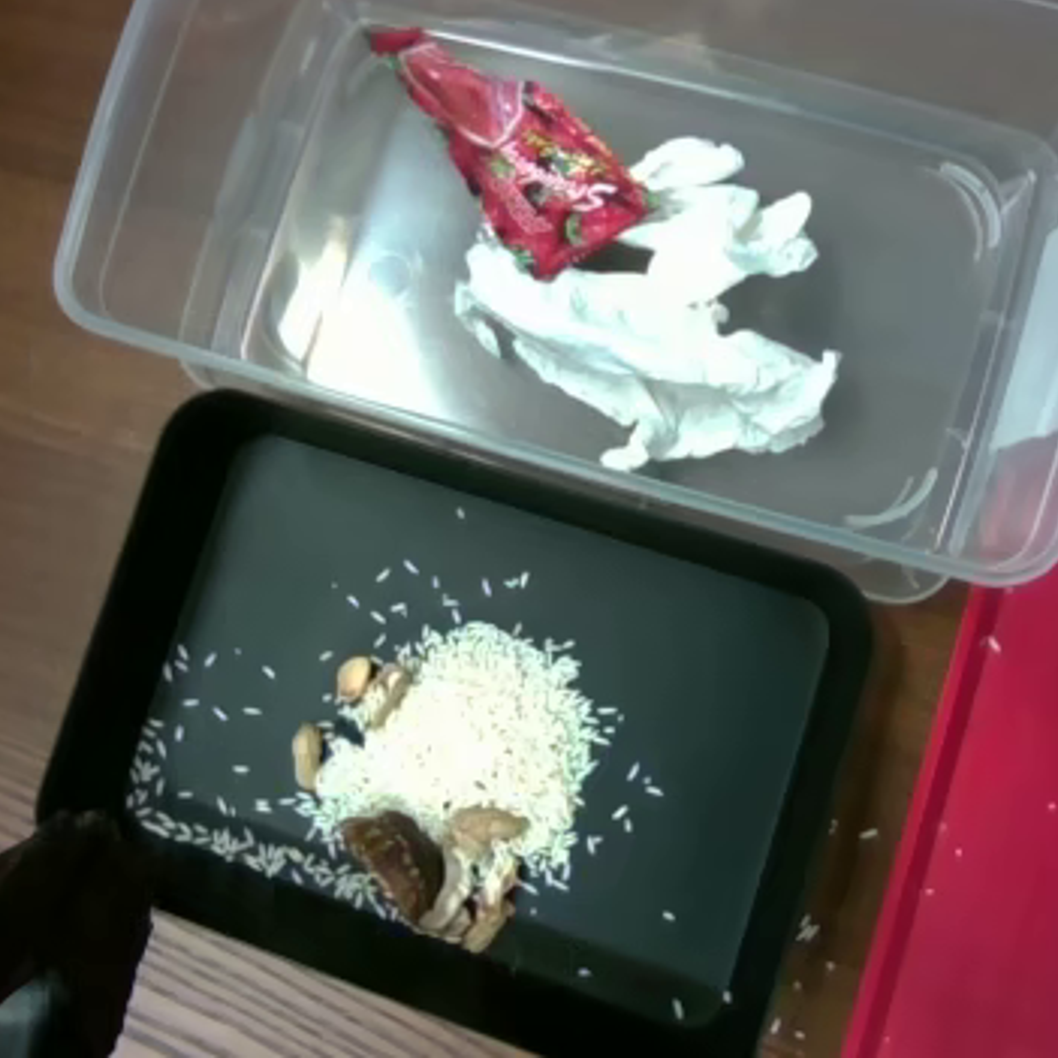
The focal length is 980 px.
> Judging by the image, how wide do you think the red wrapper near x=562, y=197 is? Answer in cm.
~4.6 cm
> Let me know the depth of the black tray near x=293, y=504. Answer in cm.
~39.2 cm
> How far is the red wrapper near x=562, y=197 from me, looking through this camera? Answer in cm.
~36.2 cm
